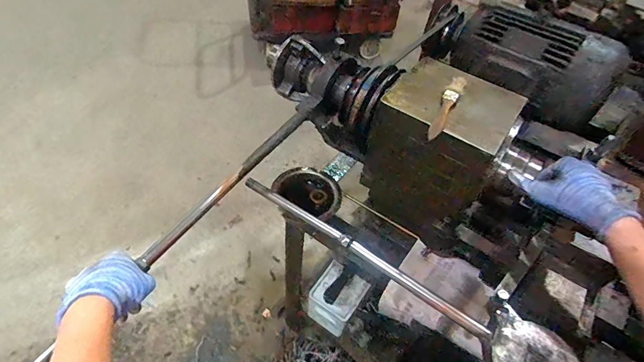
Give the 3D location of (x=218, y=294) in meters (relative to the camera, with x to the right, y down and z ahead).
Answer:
(-0.381, 0.417, 1.368)

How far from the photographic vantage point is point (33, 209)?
155.0 cm

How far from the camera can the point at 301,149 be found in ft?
6.026

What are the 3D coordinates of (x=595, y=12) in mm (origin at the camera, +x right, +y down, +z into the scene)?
(849, -524, 1160)

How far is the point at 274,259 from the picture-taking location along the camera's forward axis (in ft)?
4.820

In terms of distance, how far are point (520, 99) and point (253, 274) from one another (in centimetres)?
113.8

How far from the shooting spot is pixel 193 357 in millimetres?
1217

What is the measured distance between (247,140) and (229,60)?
0.853m

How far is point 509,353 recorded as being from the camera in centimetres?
44.5

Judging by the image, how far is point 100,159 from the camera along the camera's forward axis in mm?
1710

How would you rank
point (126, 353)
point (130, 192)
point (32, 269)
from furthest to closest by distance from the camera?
point (130, 192)
point (32, 269)
point (126, 353)

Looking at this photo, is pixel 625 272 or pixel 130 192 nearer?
pixel 625 272

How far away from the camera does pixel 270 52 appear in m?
0.716

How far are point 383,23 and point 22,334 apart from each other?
2.216 metres

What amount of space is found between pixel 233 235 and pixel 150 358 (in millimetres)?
508

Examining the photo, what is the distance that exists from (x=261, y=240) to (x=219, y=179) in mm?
477

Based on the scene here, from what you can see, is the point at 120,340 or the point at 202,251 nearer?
the point at 120,340

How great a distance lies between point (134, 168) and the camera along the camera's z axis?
1663 mm

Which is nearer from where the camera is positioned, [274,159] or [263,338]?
[263,338]

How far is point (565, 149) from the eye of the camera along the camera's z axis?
910mm

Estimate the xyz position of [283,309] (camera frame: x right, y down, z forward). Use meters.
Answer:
(-0.140, 0.467, 1.355)

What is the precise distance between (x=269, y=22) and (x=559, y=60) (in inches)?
75.71

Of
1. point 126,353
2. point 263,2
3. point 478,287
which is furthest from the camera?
point 263,2
